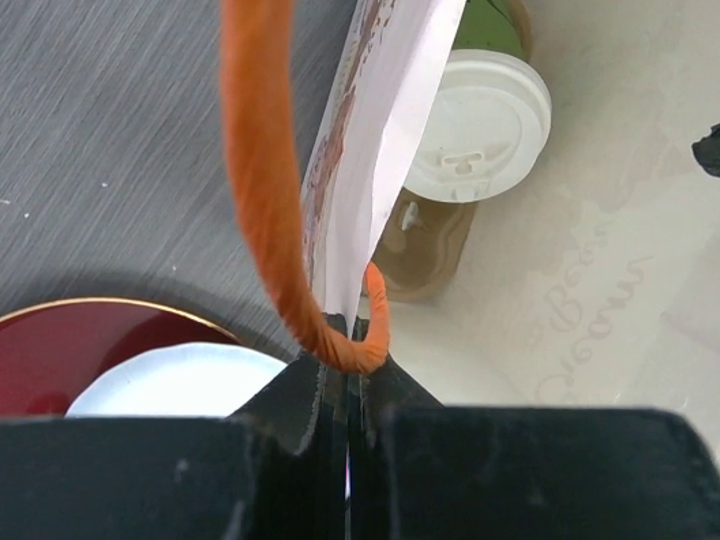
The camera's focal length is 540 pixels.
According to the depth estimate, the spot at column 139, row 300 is 359mm from the camera.
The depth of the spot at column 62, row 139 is 346mm.
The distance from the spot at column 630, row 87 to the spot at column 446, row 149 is 92mm.
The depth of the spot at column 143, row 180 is 361mm.
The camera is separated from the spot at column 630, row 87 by 255mm.
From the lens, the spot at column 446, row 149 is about 274mm away.
